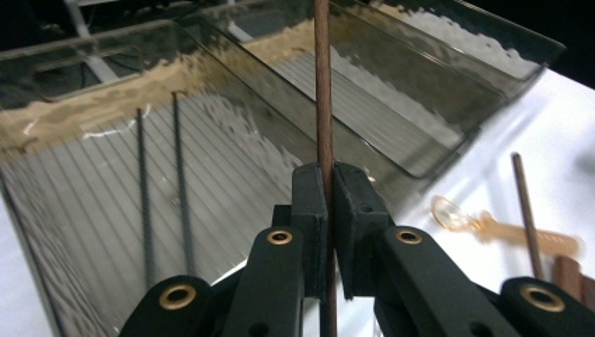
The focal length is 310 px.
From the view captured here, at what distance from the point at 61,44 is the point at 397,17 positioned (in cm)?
46.1

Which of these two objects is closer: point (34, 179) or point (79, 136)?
point (34, 179)

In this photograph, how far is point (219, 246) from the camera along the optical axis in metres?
0.221

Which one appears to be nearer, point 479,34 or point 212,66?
point 212,66

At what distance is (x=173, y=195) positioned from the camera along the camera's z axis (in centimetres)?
24.3

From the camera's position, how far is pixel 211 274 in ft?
0.681

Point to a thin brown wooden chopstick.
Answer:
(323, 90)

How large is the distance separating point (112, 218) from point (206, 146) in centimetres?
9.6

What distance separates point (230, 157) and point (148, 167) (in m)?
0.069

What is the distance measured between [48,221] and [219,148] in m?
0.134

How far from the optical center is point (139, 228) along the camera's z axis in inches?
8.72

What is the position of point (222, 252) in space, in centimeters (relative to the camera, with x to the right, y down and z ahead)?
(-5.4, 6.0, 21.9)

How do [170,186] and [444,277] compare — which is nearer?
[444,277]

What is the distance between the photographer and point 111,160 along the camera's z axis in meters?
0.256

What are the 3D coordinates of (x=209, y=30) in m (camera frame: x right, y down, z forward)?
(-0.082, -0.129, 0.284)

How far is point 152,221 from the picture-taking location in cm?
22.7

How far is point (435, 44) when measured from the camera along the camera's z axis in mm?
323

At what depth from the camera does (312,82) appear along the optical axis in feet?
1.216
